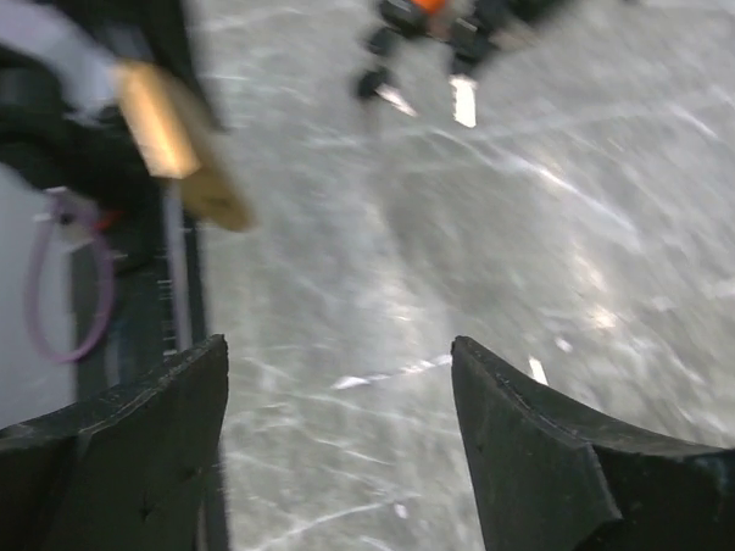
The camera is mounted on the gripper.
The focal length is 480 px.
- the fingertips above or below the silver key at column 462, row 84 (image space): Below
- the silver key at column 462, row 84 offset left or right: Right 8.0 centimeters
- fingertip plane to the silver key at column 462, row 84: 25.4 centimeters
